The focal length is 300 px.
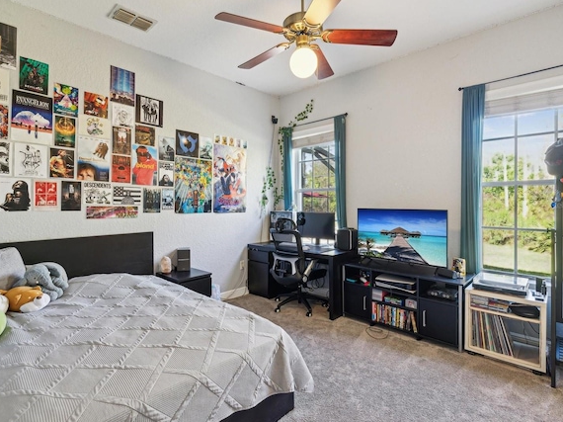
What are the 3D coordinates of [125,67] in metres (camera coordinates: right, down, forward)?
(-1.61, -1.48, 2.97)

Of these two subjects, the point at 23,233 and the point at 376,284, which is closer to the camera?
the point at 23,233

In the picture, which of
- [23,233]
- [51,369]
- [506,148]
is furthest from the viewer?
[506,148]

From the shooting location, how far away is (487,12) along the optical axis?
8.43ft

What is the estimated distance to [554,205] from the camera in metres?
2.27

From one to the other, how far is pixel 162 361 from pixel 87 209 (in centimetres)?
206

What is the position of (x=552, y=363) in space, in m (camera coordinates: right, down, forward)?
(1.89, 1.06, 2.16)

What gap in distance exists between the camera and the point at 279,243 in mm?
3595

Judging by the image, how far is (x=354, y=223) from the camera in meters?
3.85

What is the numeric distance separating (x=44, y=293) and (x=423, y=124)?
12.4ft

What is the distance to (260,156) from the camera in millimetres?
4380

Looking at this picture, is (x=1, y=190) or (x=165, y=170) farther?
(x=165, y=170)

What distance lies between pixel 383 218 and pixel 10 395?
3.09 metres

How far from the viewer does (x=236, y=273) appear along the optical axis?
13.5ft

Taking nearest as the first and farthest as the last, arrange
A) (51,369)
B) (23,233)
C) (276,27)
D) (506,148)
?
(51,369) < (276,27) < (23,233) < (506,148)

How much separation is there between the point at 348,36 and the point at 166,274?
2.79 metres

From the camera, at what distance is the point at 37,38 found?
7.96ft

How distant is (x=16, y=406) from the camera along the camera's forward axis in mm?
1006

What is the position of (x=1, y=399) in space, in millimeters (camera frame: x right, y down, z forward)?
(-998, 671, 1035)

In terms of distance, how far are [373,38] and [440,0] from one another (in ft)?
2.91

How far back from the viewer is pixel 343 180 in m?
3.87

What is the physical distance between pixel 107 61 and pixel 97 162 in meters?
1.01

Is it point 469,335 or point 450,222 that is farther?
point 450,222
